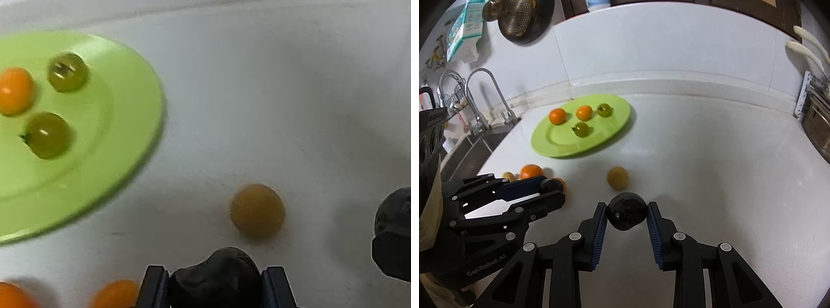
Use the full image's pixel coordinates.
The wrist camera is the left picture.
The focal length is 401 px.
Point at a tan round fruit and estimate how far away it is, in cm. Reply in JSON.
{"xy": [257, 211], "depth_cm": 19.5}
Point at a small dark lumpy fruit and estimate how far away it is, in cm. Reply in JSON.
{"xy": [216, 303], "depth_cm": 10.6}
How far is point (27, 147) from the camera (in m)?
0.24
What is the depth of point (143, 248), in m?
0.20
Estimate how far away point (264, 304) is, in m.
0.11
